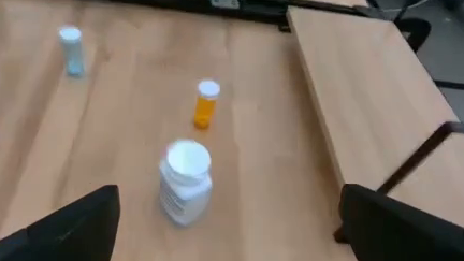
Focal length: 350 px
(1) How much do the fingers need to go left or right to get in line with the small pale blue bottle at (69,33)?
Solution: Best guess: 16.8 centimeters to the left.
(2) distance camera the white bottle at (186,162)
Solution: Maybe 30.1 centimeters.
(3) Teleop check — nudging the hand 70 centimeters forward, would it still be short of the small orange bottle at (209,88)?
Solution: no
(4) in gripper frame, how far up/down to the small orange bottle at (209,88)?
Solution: Go 3.1 centimeters down.
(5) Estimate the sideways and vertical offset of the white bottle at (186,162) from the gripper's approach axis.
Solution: Shift 1.9 centimeters to the left and 7.0 centimeters down.
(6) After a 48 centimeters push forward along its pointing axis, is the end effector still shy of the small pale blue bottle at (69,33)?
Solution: no
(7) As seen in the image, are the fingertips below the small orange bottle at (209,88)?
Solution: Yes.
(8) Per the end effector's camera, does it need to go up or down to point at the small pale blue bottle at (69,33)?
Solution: Up, in the image.
